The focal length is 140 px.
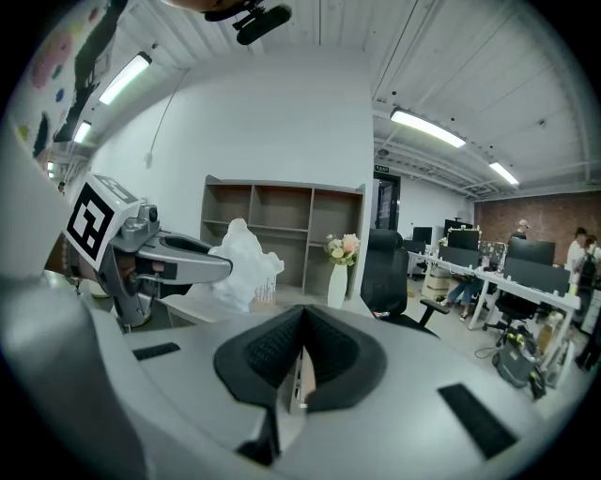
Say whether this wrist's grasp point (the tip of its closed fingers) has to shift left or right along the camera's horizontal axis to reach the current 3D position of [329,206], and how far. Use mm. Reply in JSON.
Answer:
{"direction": "right", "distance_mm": 151}

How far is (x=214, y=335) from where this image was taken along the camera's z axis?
51mm

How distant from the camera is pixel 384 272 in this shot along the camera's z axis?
1046 mm

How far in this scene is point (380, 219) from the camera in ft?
12.70

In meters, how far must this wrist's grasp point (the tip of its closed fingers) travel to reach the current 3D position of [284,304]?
0.56

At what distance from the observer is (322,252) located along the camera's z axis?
0.81 m

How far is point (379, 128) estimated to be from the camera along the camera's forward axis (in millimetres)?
1888

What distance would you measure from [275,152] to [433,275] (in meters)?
3.16

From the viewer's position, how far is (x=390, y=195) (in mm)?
3565

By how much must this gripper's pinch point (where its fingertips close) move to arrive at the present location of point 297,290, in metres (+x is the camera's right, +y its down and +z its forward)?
(-0.030, 0.249, 0.658)

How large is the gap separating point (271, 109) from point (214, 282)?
1.11 metres

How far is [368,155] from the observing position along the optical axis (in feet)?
2.48

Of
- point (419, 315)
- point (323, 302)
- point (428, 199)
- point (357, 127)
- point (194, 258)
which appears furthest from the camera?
point (428, 199)

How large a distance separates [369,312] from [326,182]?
0.71 meters

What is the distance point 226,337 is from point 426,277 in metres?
3.30

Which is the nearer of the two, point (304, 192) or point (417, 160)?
point (304, 192)

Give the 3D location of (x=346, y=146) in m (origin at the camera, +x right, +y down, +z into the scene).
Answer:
(0.263, -0.549, 0.757)

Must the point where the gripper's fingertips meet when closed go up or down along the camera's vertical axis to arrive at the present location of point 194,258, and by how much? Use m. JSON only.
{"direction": "up", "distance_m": 0.031}

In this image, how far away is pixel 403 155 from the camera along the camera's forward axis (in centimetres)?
228.9

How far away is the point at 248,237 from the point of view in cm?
17.4

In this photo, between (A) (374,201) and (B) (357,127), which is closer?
(B) (357,127)

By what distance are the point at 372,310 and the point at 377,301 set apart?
0.285 feet

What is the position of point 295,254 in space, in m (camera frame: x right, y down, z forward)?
(-0.049, 0.104, 0.817)

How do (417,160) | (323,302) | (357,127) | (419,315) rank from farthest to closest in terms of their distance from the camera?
(417,160) > (419,315) > (357,127) > (323,302)

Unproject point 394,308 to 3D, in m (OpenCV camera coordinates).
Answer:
(0.758, 0.604, 0.984)

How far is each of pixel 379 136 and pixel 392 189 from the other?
1.90 meters

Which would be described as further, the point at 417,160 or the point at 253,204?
the point at 417,160
